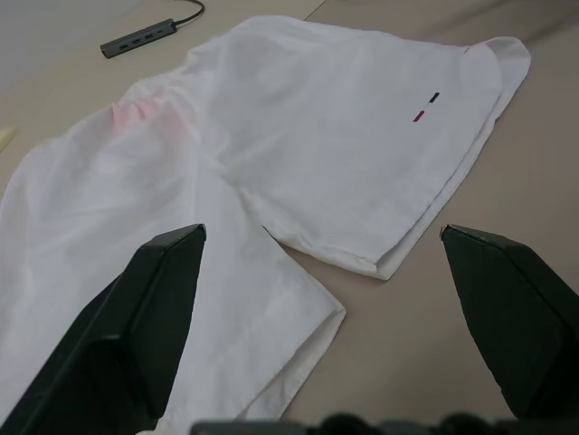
how much further back is point [434, 46] compared to point [175, 237]
I need it in centimetres. Format: JSON Answer: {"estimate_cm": 25.1}
how much further back is point [202, 184] compared to point [362, 246]
I need it in centimetres. Format: JSON Answer: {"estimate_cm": 7.6}
how much further back is point [62, 159] compared to point [351, 333]
I need it in centimetres. Format: JSON Answer: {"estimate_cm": 16.7}
Could you estimate how far point [454, 82] is from the camera, in centimetres? Format: JSON Answer: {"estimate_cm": 28.3}
Judging from the image, how far is point [362, 246] from point [202, 184], in centimetres? Format: JSON Answer: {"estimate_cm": 14.3}
